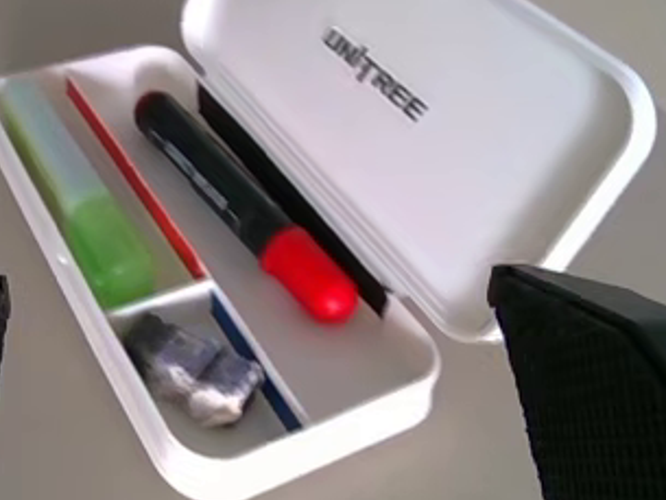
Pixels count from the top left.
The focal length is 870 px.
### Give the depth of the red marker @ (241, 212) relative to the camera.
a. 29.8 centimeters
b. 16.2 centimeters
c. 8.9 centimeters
a

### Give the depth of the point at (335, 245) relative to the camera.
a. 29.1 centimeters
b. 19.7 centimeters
a

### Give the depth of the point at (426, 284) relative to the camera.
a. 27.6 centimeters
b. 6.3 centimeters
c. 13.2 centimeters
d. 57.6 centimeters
a

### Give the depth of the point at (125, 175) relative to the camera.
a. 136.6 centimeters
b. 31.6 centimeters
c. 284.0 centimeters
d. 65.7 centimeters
b

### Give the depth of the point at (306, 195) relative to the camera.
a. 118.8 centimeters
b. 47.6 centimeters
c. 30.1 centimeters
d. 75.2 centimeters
c

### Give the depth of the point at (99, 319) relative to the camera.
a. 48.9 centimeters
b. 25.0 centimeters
b

